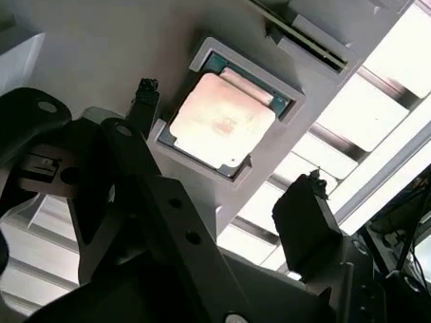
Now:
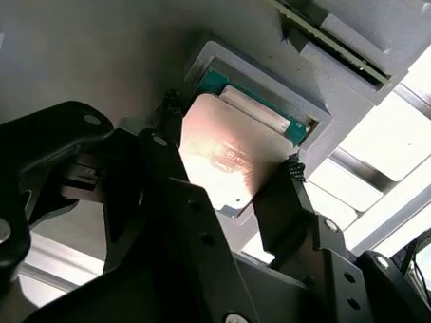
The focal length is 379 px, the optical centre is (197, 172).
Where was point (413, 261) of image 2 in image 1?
[412, 254]
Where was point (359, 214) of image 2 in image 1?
[339, 181]
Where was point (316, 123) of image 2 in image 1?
[294, 101]
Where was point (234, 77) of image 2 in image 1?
[230, 62]
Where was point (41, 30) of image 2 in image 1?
[77, 32]
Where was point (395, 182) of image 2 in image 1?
[367, 153]
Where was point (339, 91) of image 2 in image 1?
[313, 76]
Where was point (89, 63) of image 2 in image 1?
[115, 57]
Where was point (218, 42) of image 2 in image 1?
[215, 38]
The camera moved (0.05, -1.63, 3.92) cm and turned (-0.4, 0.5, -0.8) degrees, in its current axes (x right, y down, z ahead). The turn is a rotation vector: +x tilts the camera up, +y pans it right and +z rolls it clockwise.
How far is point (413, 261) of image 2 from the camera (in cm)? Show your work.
Same point in image 1: (412, 254)
Lens distortion: small
Corrected for the turn = (412, 254) rotated by (0.4, -0.5, 0.8) degrees = (406, 254)
Parallax in x = 406 - 413 = -7 px, too small to triangulate
Depth by eye ~ 119.6 cm
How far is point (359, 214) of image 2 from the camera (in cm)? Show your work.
Same point in image 1: (339, 181)
Lens distortion: small
Corrected for the turn = (339, 181) rotated by (0.4, -0.5, 0.8) degrees = (335, 180)
Parallax in y = 180 - 214 = -34 px
Pixels from centre = 180 - 172 = 8 px
Depth = (focal length * move down - pixels from centre * move ahead) / parallax = (379 * (-1.63) - 8 * 3.92) / (-34) = (-617.77 - 31.36) / (-34) = -649.13 / (-34) = 19.1 cm
